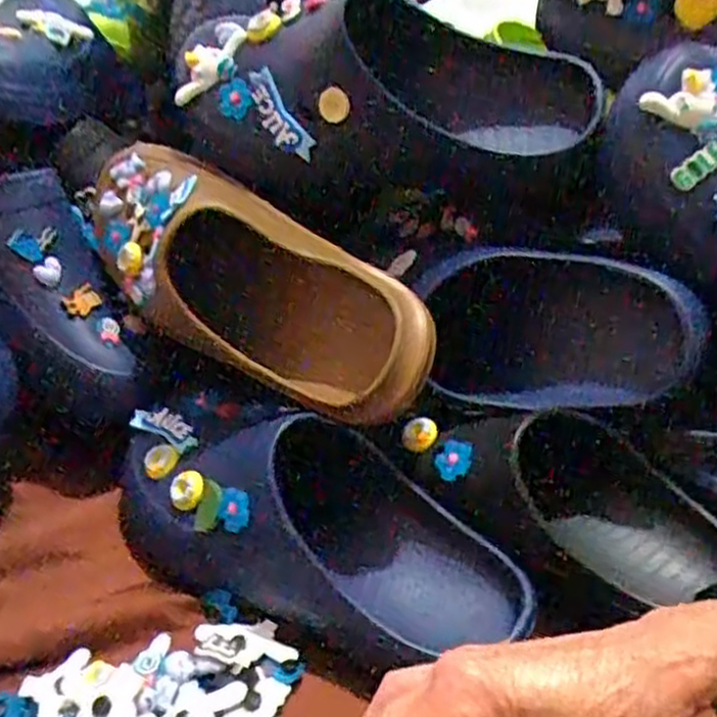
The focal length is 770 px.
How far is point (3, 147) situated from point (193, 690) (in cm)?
39.2

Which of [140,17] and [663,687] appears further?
[140,17]

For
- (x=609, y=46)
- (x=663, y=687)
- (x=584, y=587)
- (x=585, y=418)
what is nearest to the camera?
(x=663, y=687)

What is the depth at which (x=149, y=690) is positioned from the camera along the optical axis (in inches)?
16.40

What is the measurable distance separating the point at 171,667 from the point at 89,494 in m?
0.163

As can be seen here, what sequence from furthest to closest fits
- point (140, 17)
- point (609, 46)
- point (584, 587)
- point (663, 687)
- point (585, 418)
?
point (140, 17), point (609, 46), point (585, 418), point (584, 587), point (663, 687)

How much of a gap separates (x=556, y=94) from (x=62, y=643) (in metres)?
0.463

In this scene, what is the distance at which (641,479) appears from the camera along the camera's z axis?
466mm

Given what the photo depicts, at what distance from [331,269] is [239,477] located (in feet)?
0.466

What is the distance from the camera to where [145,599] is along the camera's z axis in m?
0.486

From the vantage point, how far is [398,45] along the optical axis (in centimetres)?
49.0

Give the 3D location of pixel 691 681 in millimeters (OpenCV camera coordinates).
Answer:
(124, 121, 286)

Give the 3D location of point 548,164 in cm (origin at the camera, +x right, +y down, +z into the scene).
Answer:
(11.8, -12.0, 47.5)

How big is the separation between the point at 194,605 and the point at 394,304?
22.4 cm

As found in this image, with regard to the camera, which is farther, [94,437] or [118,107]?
[118,107]

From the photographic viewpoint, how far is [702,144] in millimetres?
438

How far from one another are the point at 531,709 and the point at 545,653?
2.4 centimetres

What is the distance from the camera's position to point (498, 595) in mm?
439

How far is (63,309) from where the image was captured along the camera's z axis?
0.529 metres

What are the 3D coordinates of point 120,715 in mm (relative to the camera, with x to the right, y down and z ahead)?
(-126, 188, 404)

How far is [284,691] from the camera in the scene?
1.389ft

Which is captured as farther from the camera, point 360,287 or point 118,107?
point 118,107

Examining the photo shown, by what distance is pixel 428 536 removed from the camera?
462 mm
